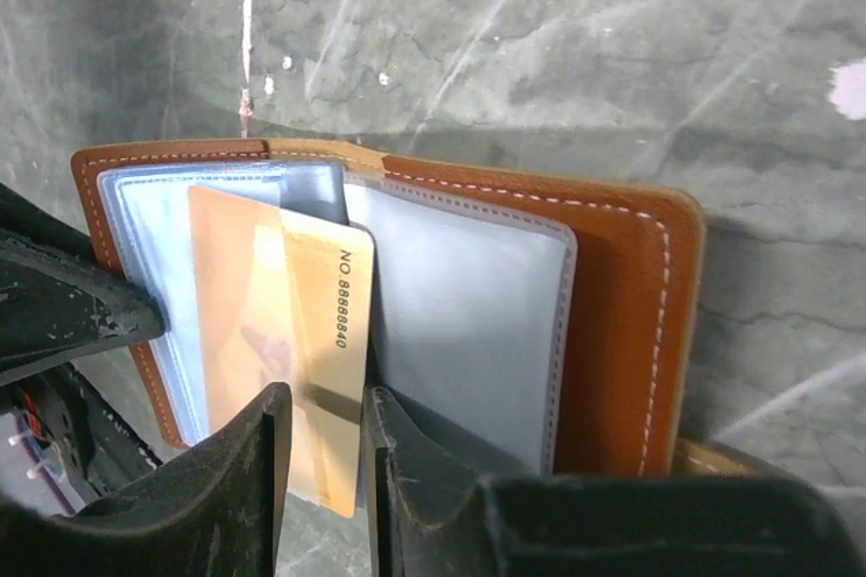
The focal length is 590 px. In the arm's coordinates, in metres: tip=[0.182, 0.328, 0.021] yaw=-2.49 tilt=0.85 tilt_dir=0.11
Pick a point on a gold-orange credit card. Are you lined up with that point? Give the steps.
Gold-orange credit card: pixel (281, 259)
Spot straight below the gripper: (329, 397)
Gap right in the picture ≈ -0.013 m
Gap up in the picture ≈ 0.035 m
Picture right, in the arm's axes = (cos(yaw), sin(yaw)) = (cos(-2.49), sin(-2.49)) = (-0.795, -0.606)
Picture up, in the arm's axes = (-sin(yaw), cos(yaw)) = (0.606, -0.795)
Move = gap right × picture right + gap up × picture up = -0.013 × (-0.795, -0.606) + 0.035 × (0.606, -0.795) = (0.032, -0.020) m
Target = tip + move = (0.182, 0.328) + (0.032, -0.020) = (0.214, 0.308) m
Length of the move = √(0.032² + (-0.020)²) = 0.038 m
Lined up (within 0.02 m)? 0.038 ≥ 0.02, so no
